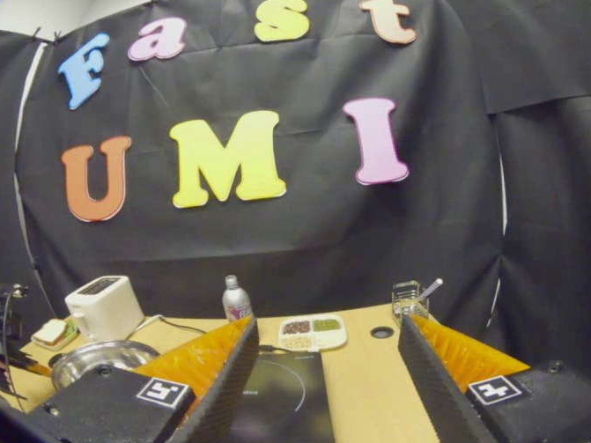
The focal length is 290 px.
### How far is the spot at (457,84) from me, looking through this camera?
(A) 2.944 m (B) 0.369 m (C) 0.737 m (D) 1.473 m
C

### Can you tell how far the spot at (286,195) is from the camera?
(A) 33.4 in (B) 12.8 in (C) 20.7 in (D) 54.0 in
A

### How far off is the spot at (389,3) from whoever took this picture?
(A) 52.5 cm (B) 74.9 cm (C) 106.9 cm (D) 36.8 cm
B

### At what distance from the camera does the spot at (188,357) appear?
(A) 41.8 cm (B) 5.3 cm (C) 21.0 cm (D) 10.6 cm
D

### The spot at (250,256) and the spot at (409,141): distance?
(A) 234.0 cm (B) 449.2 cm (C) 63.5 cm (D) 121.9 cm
C

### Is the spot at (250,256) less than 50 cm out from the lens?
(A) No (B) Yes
A

